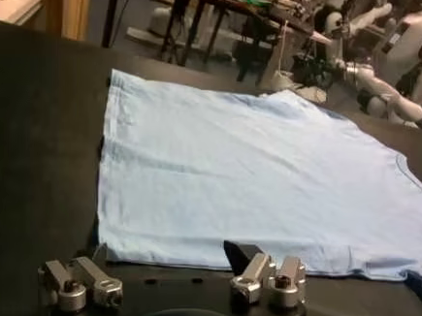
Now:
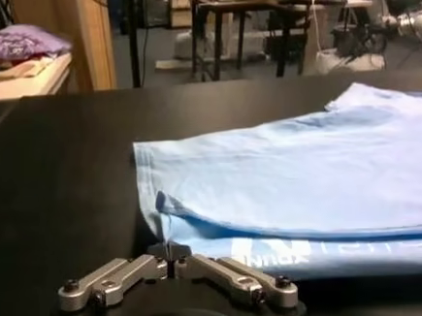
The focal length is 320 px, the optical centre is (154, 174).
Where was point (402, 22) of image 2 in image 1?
[348, 69]
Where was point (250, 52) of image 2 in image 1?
[219, 50]
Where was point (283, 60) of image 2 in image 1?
[246, 68]
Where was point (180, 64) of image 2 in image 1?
[152, 38]
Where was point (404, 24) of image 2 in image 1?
[349, 71]
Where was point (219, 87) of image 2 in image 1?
[182, 72]
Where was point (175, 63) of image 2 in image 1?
[147, 36]
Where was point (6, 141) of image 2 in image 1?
out of view
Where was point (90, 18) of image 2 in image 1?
out of view
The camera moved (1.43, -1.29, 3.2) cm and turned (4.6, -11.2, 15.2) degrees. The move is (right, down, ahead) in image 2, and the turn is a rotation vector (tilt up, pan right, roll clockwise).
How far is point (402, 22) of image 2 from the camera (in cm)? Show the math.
In image 1: (348, 69)
Lens distortion: small
Corrected for the turn = (348, 69) rotated by (-4.6, 11.2, -15.2) degrees = (400, 23)
Disparity in x = 400 - 402 = -2 px, too small to triangulate
Depth ~ 142.3 cm
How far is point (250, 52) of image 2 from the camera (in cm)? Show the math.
In image 1: (219, 50)
Lens distortion: small
Corrected for the turn = (219, 50) rotated by (-4.6, 11.2, -15.2) degrees = (251, 52)
Disparity in x = 251 - 250 = 1 px, too small to triangulate
Depth ~ 368.8 cm
